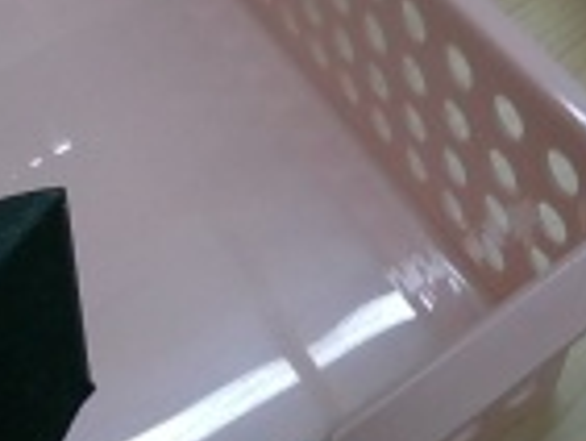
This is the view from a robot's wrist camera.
[INFO] viewer distance to the basket located at (542,172): 0.158 m
[INFO] depth reading for pixel (168,355): 0.224 m
[INFO] camera range to pixel (446,405): 0.121 m
